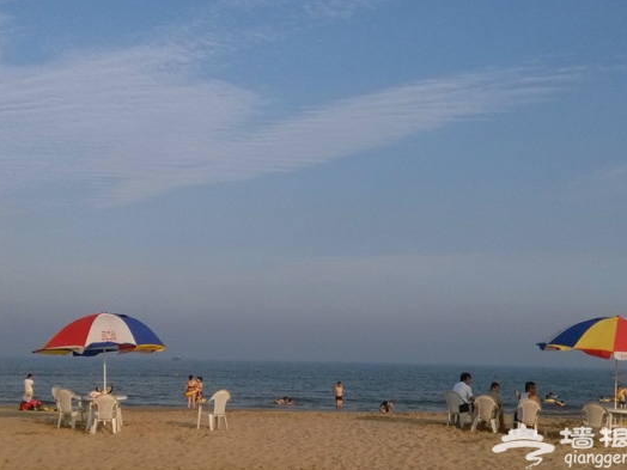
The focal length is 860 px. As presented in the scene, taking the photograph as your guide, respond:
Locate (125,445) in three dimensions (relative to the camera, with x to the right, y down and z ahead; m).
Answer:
(-3.32, 3.71, 15.19)

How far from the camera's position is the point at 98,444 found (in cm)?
1534

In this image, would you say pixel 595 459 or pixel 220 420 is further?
pixel 220 420

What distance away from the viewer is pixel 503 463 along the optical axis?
13.4m

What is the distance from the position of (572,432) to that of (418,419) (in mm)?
5561

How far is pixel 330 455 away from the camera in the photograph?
14.3 m

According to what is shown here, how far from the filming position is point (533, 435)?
15.6 m

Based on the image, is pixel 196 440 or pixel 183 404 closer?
pixel 196 440

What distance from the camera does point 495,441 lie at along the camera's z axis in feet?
51.1

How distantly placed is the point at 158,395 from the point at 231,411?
1102 inches

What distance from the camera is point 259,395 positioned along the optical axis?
58.4m

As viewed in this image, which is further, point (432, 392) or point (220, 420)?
point (432, 392)

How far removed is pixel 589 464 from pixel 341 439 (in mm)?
4766

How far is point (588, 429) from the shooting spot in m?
15.8

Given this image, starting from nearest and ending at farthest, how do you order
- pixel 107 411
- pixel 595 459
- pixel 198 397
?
pixel 595 459 → pixel 107 411 → pixel 198 397

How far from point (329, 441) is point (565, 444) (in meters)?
4.21

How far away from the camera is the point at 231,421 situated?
64.9ft

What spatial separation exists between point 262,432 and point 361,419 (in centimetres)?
483

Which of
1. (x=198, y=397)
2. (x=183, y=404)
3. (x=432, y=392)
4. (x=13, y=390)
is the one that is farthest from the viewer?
(x=432, y=392)

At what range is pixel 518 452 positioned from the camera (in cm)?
1435

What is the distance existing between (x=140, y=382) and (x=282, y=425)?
56.1 metres

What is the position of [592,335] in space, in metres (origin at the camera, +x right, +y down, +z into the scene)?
(5.11, 1.84, 15.75)

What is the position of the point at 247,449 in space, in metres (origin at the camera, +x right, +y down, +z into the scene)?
(-1.15, 3.71, 14.92)
